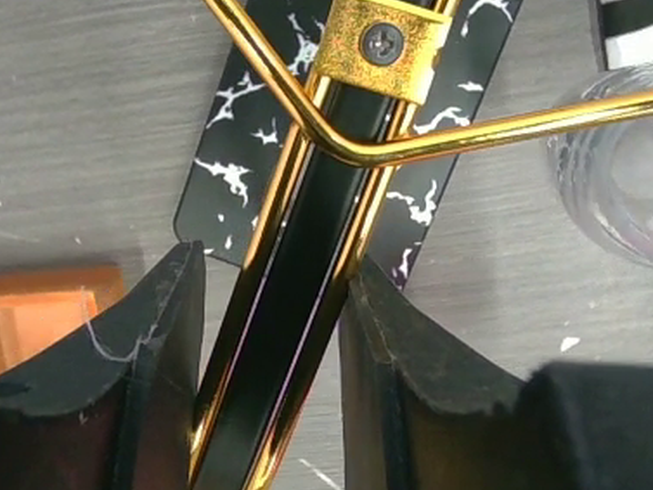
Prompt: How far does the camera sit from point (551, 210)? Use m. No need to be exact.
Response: 0.41 metres

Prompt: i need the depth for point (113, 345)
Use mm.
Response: 90 millimetres

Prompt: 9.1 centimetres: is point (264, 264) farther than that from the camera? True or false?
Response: true

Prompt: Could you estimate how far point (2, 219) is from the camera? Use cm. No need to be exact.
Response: 41 centimetres

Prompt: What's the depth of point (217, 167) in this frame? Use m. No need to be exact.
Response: 0.38 metres

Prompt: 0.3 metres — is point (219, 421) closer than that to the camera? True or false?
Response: true

